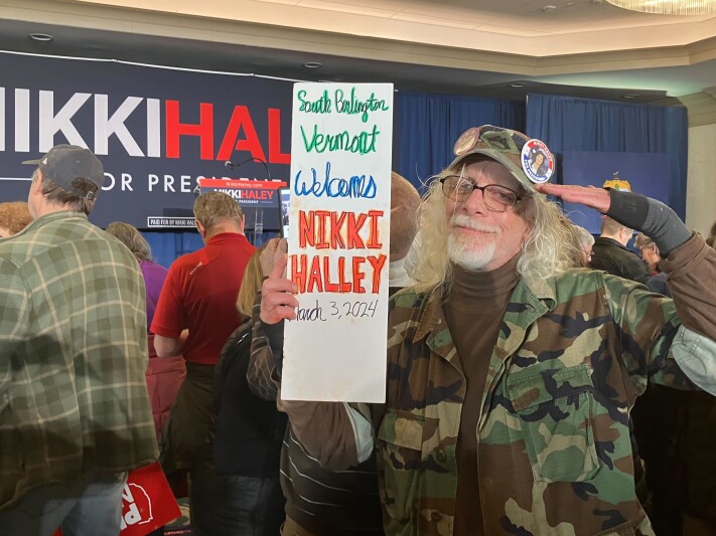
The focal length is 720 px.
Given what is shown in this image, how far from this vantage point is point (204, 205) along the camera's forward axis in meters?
2.75

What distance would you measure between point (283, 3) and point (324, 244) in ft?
15.9

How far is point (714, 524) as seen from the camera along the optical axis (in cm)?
209

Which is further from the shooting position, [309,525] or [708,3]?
[708,3]

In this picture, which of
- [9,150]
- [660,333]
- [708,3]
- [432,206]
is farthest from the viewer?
[9,150]

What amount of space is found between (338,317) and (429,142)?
19.9 feet

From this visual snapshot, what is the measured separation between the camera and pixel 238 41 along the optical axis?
17.9 ft

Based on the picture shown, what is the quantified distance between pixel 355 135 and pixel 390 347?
1.38 ft

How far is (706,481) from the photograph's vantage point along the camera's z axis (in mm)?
2056

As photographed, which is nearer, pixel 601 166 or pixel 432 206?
pixel 432 206

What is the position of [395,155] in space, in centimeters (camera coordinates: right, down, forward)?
(36, -110, 691)

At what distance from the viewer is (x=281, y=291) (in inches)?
47.8

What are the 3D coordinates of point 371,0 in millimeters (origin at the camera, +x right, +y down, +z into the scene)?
(104, -2128, 5611)

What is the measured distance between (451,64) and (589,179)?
188cm

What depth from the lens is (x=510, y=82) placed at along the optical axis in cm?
681

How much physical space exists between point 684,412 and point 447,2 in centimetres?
434

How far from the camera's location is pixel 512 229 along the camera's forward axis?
137cm

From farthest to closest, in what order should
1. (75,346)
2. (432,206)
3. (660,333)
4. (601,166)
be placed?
(601,166) > (75,346) > (432,206) > (660,333)

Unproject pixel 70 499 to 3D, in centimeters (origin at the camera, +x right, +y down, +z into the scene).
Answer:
(-74, 60, 190)

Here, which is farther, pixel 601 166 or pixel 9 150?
pixel 601 166

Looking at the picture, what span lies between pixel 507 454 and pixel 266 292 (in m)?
0.49

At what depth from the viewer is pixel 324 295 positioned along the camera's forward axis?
1219mm

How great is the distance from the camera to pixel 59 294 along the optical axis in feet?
6.04
